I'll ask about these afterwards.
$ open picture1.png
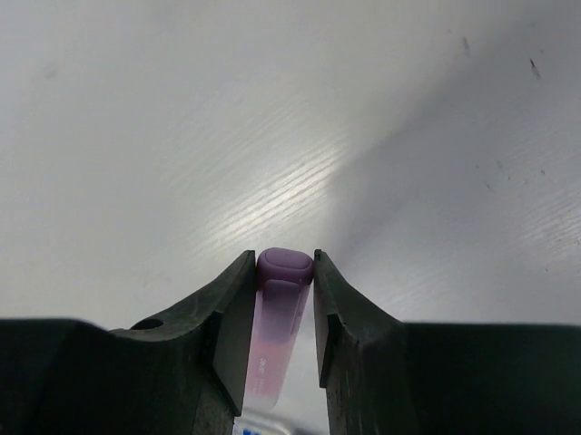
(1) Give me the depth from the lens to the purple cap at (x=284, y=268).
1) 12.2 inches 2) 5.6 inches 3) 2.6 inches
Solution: 2) 5.6 inches
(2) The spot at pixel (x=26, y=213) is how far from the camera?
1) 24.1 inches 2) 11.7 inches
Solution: 2) 11.7 inches
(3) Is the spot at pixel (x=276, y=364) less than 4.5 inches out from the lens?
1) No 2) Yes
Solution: 1) No
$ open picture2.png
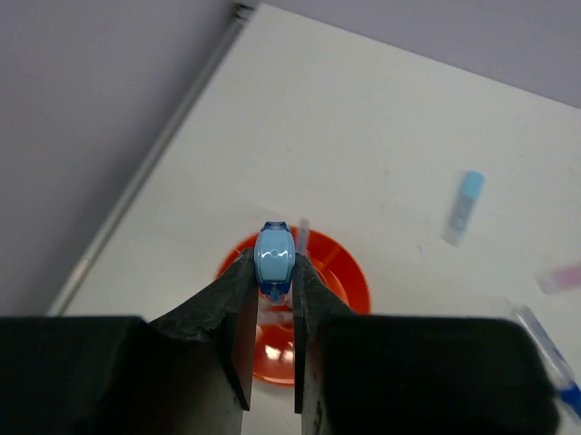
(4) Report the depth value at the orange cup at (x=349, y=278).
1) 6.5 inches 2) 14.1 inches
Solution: 2) 14.1 inches
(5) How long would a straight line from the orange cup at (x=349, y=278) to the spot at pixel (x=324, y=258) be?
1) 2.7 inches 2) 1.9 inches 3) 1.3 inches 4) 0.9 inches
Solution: 3) 1.3 inches
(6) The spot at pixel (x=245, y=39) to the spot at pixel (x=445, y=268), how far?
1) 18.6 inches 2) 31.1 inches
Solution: 1) 18.6 inches
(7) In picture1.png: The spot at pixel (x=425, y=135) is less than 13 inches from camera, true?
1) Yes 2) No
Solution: 1) Yes
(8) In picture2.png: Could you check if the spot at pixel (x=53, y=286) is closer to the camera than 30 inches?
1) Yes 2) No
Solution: 1) Yes
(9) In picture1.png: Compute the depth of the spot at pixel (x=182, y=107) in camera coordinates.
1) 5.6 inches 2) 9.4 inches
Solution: 2) 9.4 inches
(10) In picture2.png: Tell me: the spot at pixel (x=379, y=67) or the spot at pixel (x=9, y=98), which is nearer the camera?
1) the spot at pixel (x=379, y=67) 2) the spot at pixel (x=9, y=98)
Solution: 2) the spot at pixel (x=9, y=98)
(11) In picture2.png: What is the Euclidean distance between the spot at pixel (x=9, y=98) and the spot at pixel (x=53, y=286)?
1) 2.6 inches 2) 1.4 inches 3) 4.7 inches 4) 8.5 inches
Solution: 4) 8.5 inches
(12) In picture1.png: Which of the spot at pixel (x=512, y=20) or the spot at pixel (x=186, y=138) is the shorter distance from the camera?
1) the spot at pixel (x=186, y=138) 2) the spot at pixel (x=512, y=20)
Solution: 2) the spot at pixel (x=512, y=20)
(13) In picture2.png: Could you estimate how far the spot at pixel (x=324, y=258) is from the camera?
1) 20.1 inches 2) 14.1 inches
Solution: 2) 14.1 inches
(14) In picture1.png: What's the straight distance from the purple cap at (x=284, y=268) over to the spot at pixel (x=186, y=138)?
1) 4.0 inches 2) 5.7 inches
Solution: 2) 5.7 inches
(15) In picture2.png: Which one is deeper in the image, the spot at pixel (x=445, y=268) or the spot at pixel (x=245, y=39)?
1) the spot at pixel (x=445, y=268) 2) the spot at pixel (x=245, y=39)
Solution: 2) the spot at pixel (x=245, y=39)
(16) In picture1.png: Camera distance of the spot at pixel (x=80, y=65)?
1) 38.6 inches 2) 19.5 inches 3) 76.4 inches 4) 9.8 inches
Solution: 4) 9.8 inches
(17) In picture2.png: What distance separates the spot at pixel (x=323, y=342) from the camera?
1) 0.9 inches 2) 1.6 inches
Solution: 2) 1.6 inches
